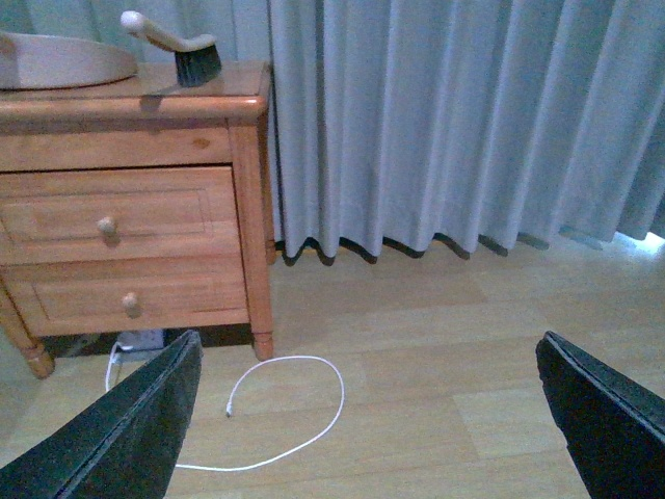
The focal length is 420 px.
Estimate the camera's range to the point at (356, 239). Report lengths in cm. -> Approx. 103.4 cm.
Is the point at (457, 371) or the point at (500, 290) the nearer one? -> The point at (457, 371).
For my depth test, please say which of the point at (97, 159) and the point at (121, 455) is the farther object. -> The point at (97, 159).
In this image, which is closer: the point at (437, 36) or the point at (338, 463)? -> The point at (338, 463).
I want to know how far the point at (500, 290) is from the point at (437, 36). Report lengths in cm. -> Approx. 62.7 cm.
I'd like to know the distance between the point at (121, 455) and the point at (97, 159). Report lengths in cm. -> Approx. 59.8 cm.
